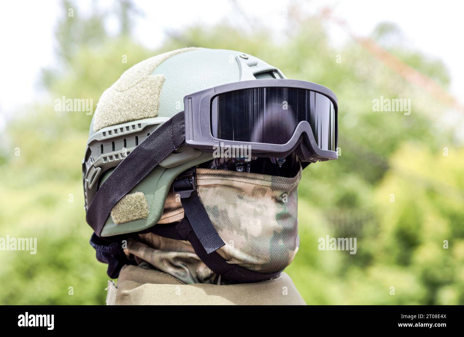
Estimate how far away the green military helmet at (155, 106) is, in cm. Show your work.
Endpoints: (258, 59), (101, 236)
Physical span ≈ 24.3 cm
Span in the image = sqrt((258 - 101)^2 + (236 - 59)^2) = 237 px
Focal length ≈ 1050 px
Distance = focal length * physical span / span in the image = 1050 * 24.3 / 237 = 107.7 cm
